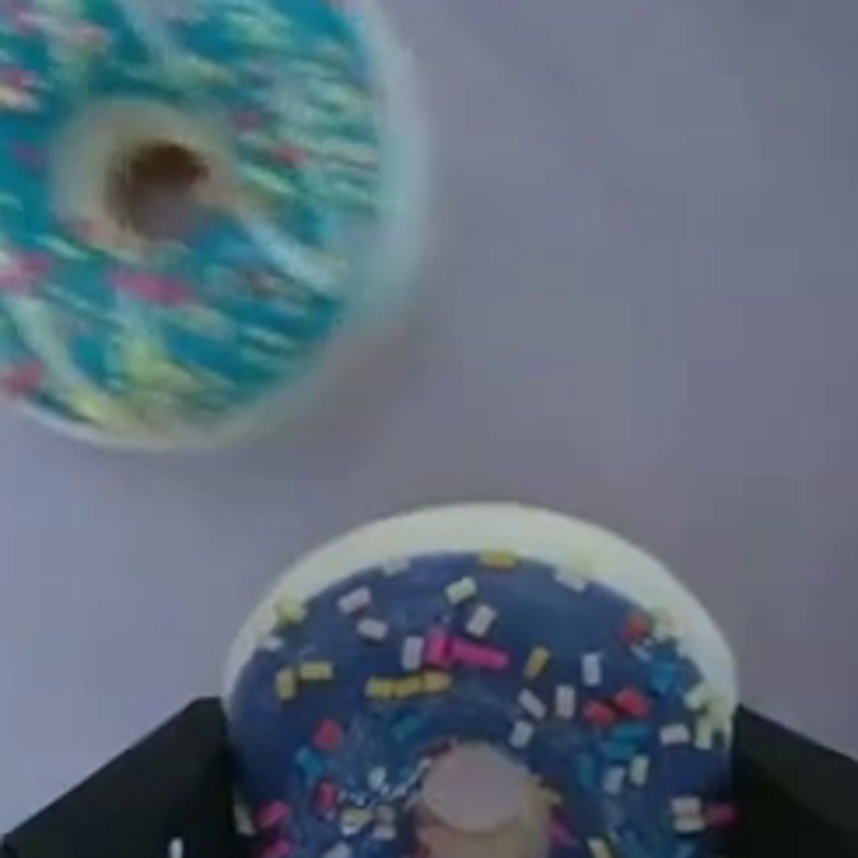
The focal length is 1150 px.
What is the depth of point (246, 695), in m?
0.091
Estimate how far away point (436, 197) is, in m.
0.110
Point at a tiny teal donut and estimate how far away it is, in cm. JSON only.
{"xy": [152, 29], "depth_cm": 9.8}
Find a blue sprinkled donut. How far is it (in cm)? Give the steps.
Position in the image: (432, 649)
Opposite edges: (239, 777), (726, 777)
Apparent span = 726 - 239 = 487 px
Physical span ≈ 3.8 cm
Distance from the camera = focal length * physical span / apparent span = 1150 * 3.8 / 487 = 9.0 cm
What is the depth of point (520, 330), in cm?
11.2
